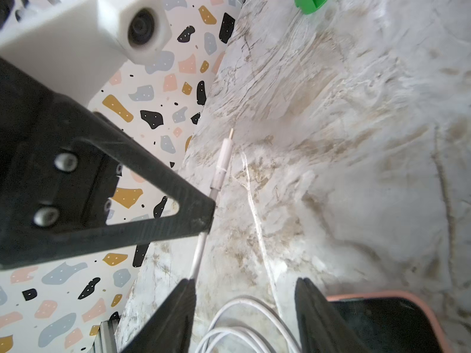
### Which side would I find the phone at (390, 319) on relative to my fingers, left or right?
1. right
2. left
1.

### Gripper vs the phone at (390, 319) in the camera picture: move up or move down to point straight at it?
1. up
2. down
2.

